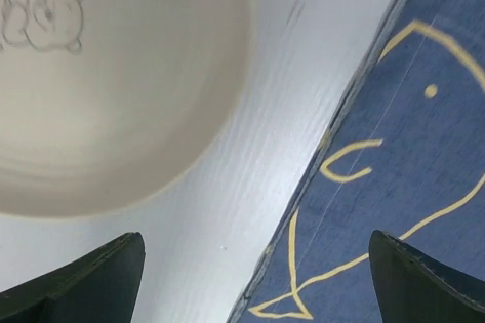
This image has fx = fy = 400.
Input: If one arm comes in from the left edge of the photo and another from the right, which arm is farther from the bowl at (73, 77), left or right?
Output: Right
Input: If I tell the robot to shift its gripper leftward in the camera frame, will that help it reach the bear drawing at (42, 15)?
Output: Yes
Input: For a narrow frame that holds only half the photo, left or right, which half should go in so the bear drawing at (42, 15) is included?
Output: Left
